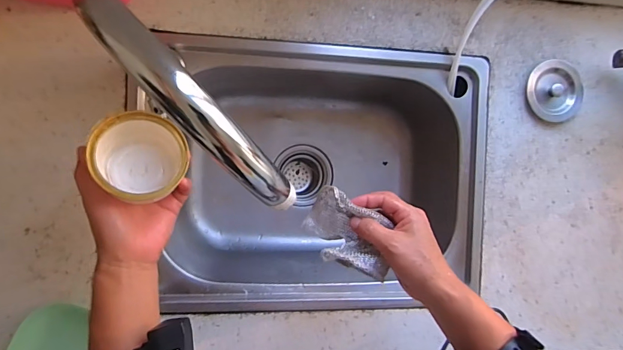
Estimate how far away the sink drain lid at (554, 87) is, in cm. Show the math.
Edges: (554, 59), (554, 123)
Actual size ≈ 9.4 cm
Size in the image = 123 - 59 = 64 px
Focal length ≈ 390 px
Distance from the camera = focal length × actual size / size in the image = 390 × 9.4 / 64 = 57.3 cm
